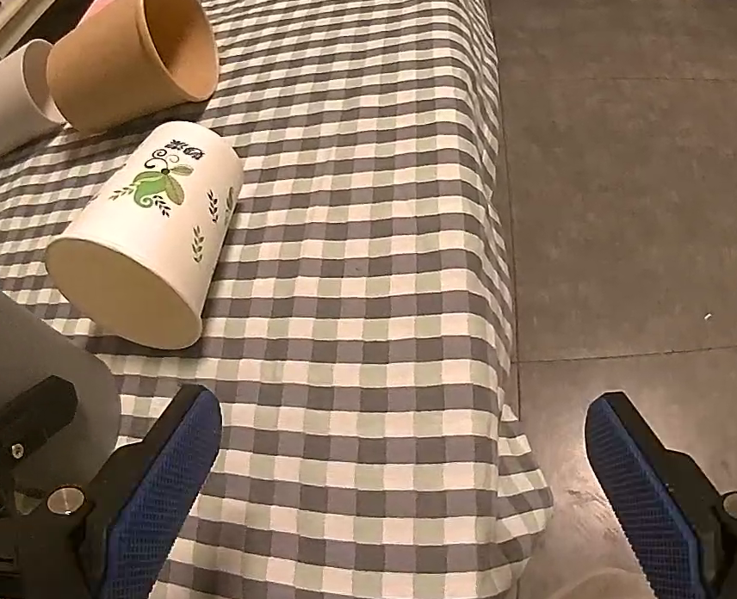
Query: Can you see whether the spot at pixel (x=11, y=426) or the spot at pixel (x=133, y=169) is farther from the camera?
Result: the spot at pixel (x=133, y=169)
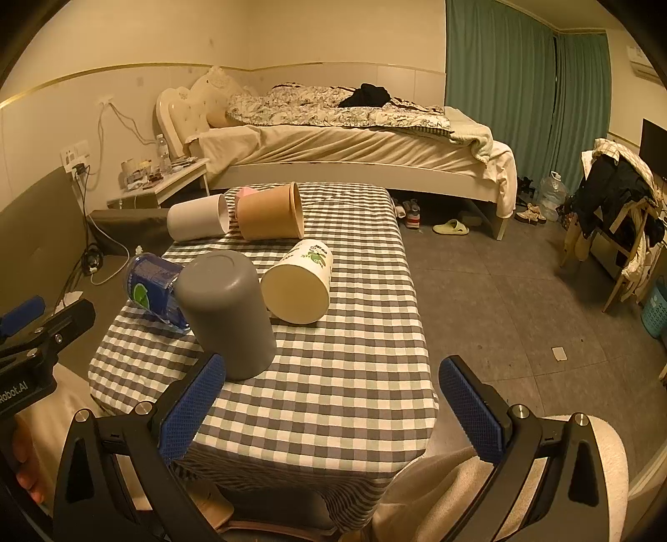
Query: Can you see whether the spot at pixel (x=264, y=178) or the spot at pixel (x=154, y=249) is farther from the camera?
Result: the spot at pixel (x=264, y=178)
